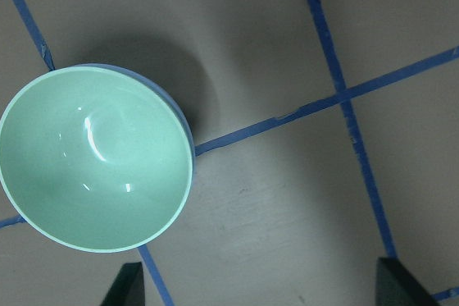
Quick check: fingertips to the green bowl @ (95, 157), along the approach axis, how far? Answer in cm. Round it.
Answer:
roughly 20 centimetres
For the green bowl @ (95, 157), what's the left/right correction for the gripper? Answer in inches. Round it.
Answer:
left: 5 inches
